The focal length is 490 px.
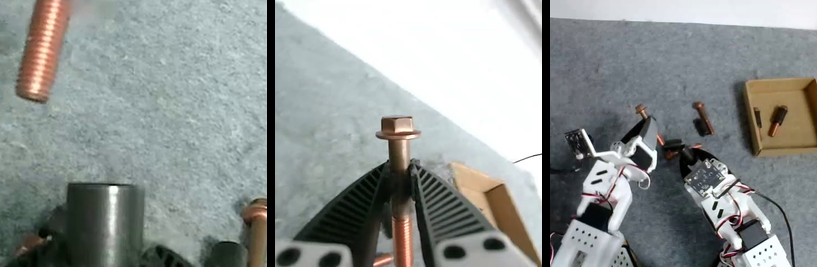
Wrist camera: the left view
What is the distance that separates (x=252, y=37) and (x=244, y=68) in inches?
1.81

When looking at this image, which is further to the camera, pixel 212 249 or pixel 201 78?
pixel 201 78

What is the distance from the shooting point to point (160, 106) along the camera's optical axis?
0.296 m

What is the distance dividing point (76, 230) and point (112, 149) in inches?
5.56

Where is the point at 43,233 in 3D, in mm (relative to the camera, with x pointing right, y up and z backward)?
(-38, -42, -207)

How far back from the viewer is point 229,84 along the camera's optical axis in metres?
0.339

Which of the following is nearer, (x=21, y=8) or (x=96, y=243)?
(x=96, y=243)

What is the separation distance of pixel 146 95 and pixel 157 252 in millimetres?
184

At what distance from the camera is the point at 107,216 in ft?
0.383

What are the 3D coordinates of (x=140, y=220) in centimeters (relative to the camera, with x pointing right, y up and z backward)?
(0.2, -2.2, -12.3)

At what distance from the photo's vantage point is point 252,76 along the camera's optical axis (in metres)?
0.357

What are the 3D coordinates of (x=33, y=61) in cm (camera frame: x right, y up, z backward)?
(-2.4, 1.7, -12.1)

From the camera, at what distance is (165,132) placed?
0.282m

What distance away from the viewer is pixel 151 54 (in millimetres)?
328

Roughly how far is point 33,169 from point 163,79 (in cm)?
11.8

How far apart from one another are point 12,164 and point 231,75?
180mm

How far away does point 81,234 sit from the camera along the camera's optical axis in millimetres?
117

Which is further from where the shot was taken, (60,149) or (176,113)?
(176,113)

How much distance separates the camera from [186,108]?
0.999 ft

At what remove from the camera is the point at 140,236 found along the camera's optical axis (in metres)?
0.122

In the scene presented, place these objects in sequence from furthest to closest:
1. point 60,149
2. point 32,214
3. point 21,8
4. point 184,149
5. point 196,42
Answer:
1. point 196,42
2. point 21,8
3. point 184,149
4. point 60,149
5. point 32,214

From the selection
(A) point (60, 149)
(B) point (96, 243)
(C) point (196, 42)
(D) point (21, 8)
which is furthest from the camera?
(C) point (196, 42)
